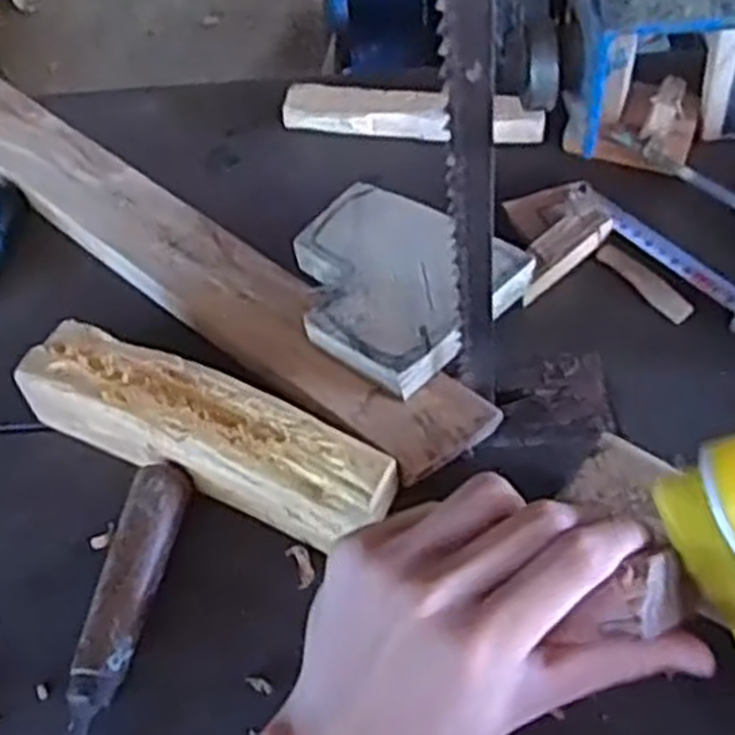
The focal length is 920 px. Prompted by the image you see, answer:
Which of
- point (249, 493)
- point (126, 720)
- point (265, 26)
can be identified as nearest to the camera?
point (126, 720)

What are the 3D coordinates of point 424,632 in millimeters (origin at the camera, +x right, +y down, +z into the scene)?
(18, 83, 283)

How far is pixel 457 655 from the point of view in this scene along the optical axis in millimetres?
278

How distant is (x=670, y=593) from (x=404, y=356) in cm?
20.4

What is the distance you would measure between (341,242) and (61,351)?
167mm

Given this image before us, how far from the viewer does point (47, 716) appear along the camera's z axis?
408 mm

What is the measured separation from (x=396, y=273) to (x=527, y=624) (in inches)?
10.50

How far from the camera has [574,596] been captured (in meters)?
0.288

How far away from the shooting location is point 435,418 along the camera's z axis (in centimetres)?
47.7

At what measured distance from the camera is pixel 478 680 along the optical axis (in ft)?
0.916

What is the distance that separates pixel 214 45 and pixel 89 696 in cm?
182.6

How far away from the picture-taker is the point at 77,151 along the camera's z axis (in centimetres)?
63.6

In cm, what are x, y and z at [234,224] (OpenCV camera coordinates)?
(-9.2, -9.8, 63.3)

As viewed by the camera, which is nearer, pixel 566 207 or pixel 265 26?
pixel 566 207

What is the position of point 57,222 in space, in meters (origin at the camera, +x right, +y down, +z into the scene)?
(-0.207, -0.096, 0.611)

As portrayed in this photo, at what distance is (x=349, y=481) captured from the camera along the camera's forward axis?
1.441ft

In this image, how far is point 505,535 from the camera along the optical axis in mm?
296

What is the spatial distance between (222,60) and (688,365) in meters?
1.671

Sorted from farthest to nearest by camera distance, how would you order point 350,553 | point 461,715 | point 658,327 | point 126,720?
point 658,327 → point 126,720 → point 350,553 → point 461,715

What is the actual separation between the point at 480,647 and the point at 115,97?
1.764 ft

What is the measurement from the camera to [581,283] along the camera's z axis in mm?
571

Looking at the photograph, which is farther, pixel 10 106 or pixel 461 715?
pixel 10 106

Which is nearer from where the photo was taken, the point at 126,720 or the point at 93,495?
the point at 126,720
